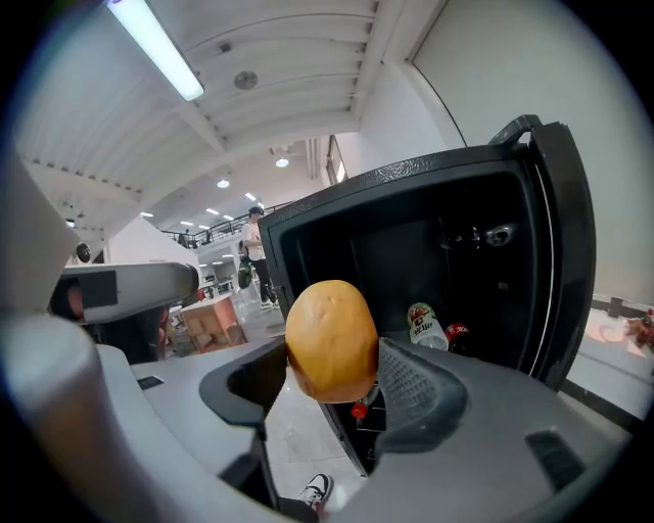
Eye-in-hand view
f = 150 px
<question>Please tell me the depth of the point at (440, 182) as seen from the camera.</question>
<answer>Around 13.4 cm</answer>
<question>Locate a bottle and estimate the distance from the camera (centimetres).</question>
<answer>(421, 325), 31.4 cm</answer>
